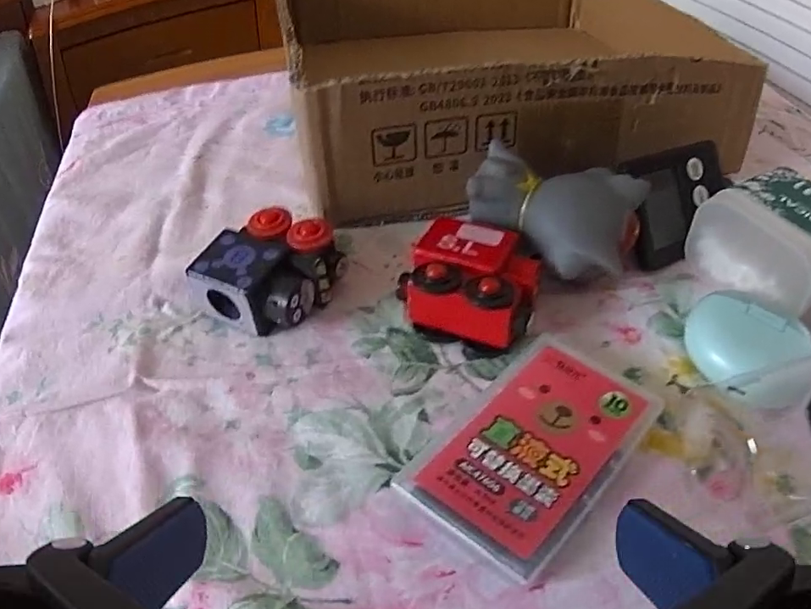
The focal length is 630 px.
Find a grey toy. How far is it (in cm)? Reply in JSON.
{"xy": [572, 219], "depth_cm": 24.7}
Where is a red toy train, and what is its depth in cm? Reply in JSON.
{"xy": [469, 287], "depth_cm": 22.8}
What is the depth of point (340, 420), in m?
0.223
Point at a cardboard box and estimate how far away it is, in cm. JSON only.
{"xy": [624, 96], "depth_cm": 27.6}
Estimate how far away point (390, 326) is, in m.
0.256
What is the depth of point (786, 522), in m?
0.187
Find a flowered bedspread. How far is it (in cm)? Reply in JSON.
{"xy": [124, 399], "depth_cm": 23.0}
